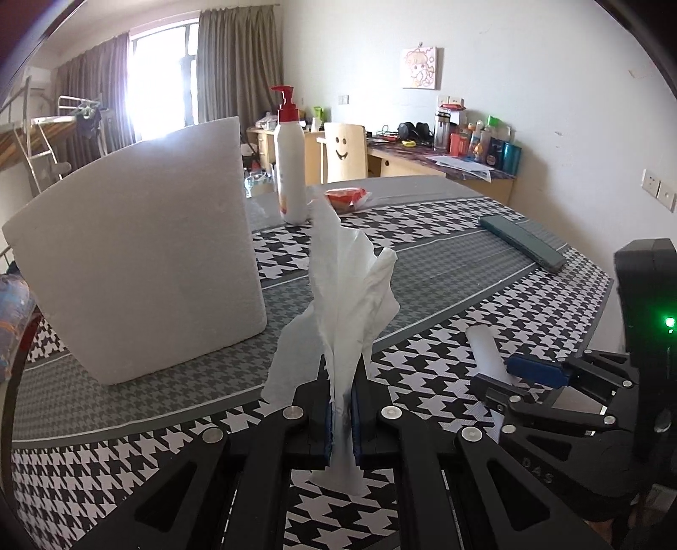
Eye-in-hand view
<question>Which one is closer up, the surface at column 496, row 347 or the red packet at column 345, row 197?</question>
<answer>The surface at column 496, row 347</answer>
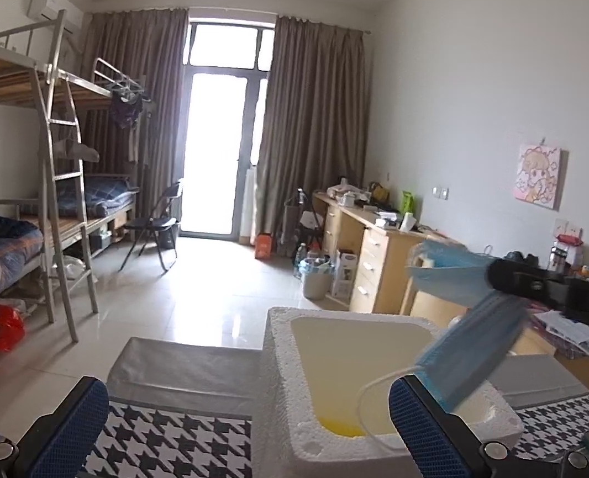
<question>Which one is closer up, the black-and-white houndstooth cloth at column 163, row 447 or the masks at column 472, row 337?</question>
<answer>The masks</answer>
